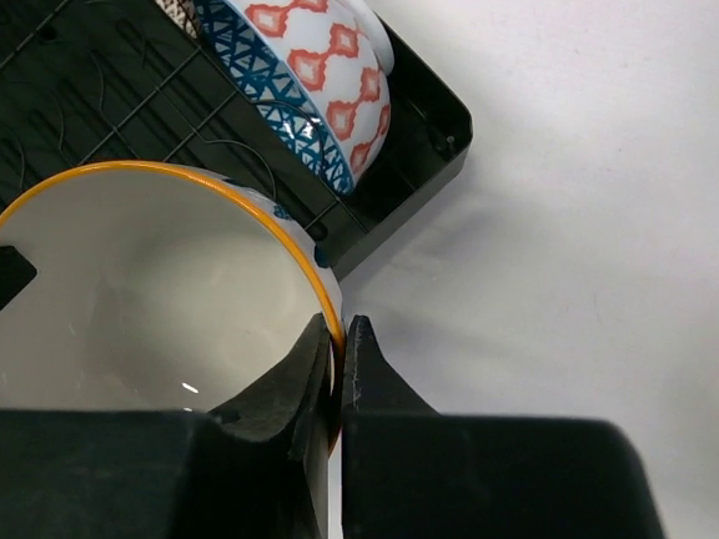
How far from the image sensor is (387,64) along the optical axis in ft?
0.752

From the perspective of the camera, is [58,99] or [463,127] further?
[58,99]

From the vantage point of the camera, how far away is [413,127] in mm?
292

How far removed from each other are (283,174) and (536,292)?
179mm

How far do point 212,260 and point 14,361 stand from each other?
6.6 centimetres

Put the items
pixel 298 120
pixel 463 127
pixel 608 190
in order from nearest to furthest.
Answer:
pixel 463 127 < pixel 298 120 < pixel 608 190

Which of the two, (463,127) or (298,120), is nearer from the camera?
(463,127)

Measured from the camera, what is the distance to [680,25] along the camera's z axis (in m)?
0.316

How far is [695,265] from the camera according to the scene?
1.004 ft

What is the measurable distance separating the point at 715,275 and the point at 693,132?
0.092 metres

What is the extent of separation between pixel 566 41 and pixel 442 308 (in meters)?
0.197

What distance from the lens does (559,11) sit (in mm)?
326

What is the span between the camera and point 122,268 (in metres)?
0.164

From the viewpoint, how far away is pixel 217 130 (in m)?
0.322

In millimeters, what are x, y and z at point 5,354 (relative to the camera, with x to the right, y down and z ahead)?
(-106, 26, 145)

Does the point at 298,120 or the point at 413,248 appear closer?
the point at 298,120

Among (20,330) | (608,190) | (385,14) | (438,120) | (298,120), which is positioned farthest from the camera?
(385,14)

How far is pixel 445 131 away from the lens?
27.1cm

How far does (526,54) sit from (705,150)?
0.427 ft

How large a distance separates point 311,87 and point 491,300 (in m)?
0.191

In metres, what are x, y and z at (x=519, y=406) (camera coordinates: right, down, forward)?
(0.103, 0.087, 0.314)

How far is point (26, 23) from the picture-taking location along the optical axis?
13.67 inches

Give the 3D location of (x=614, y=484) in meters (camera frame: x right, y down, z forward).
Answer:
(0.016, 0.014, 0.031)
